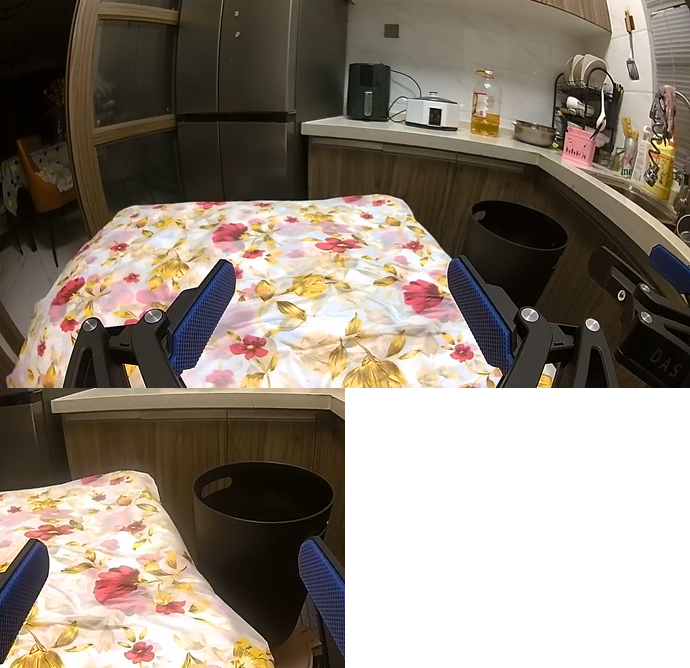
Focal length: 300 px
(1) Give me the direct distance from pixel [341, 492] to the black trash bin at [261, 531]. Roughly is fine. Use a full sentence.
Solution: The straight-line distance between pixel [341, 492] and the black trash bin at [261, 531] is 584 mm.
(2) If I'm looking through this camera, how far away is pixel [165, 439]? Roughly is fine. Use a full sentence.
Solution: The distance from the camera to pixel [165, 439] comes out to 995 mm.
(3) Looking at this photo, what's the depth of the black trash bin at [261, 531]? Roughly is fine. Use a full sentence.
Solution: Along the camera's viewing axis, the black trash bin at [261, 531] is 369 mm out.
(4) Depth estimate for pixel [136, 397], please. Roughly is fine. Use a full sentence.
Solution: Measured from the camera, pixel [136, 397] is 929 mm away.
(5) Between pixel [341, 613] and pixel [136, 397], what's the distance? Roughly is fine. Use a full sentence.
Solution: The 3D distance between pixel [341, 613] and pixel [136, 397] comes to 972 mm.
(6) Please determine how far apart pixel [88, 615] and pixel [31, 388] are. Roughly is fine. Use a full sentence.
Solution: The distance separating pixel [88, 615] and pixel [31, 388] is roughly 864 mm.
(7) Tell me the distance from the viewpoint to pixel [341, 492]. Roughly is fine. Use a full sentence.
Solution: The camera is separated from pixel [341, 492] by 797 mm.
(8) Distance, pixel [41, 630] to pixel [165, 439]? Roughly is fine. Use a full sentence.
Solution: Going straight from pixel [41, 630] to pixel [165, 439] covers 804 mm.
